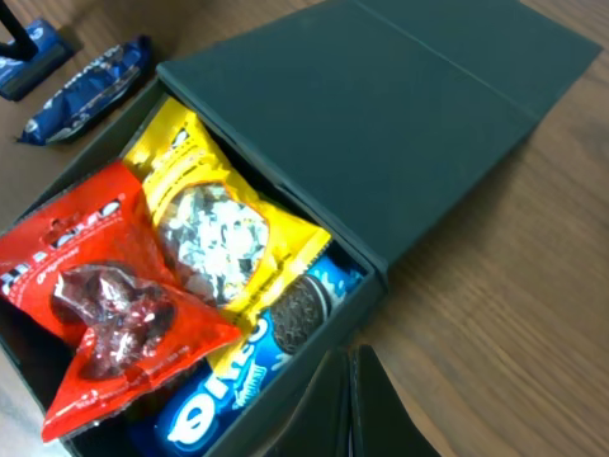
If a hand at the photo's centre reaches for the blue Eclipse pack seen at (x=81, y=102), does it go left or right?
Left.
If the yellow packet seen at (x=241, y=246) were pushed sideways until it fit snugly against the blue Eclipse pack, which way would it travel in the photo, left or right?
Left.
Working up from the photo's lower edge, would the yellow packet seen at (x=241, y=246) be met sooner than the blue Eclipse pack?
Yes.
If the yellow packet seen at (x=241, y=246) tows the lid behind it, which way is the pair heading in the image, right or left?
Left.
